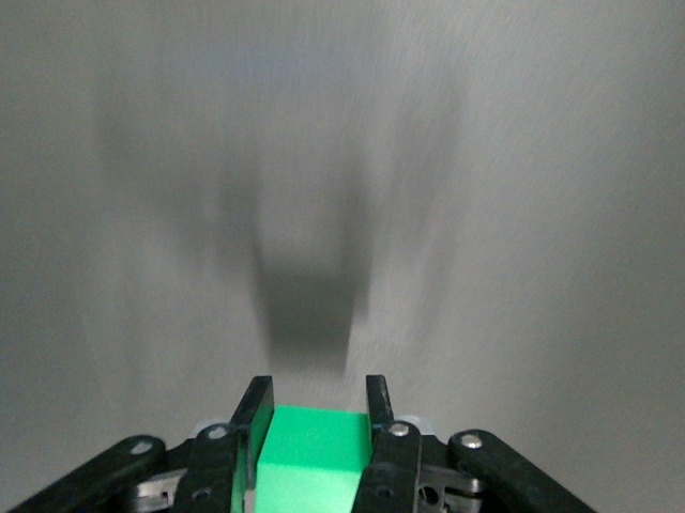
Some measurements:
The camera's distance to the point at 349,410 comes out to 203 mm.
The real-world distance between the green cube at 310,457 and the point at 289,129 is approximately 120 mm.
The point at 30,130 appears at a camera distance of 166 mm.
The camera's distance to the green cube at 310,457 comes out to 118 mm.
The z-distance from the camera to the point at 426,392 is 201 mm.
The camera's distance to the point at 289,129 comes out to 166 mm.
